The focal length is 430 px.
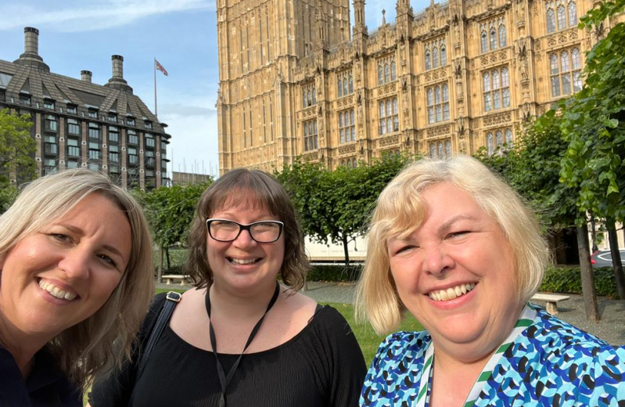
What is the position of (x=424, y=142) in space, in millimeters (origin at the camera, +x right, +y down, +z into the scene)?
(7185, -3893, 27385)

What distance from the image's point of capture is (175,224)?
17816 millimetres

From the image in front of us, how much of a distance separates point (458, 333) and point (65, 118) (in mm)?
69227

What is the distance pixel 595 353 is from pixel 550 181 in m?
9.37

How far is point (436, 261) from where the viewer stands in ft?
4.16

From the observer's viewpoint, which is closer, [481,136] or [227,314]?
[227,314]

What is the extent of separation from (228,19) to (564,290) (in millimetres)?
38000

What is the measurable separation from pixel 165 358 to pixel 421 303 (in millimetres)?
1104

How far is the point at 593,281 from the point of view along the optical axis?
8492mm

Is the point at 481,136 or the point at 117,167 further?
the point at 481,136

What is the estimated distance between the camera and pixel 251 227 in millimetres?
1847

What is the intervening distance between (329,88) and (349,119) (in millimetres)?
3233

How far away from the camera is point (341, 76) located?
1266 inches

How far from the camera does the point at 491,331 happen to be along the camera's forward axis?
1224 mm

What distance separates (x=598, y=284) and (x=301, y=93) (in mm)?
27096

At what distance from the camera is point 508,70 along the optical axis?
24488 millimetres

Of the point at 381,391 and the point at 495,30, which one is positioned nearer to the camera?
the point at 381,391

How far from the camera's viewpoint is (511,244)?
1291mm

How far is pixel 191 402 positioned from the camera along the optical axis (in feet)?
5.37

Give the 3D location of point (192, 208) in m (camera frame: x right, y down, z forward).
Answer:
(-4.88, 0.21, 17.32)

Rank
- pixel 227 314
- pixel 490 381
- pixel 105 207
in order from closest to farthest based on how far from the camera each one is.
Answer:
pixel 490 381 → pixel 105 207 → pixel 227 314

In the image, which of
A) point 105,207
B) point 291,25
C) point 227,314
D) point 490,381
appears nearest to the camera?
point 490,381

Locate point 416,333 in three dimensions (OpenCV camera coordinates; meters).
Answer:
(0.40, 0.50, 1.64)
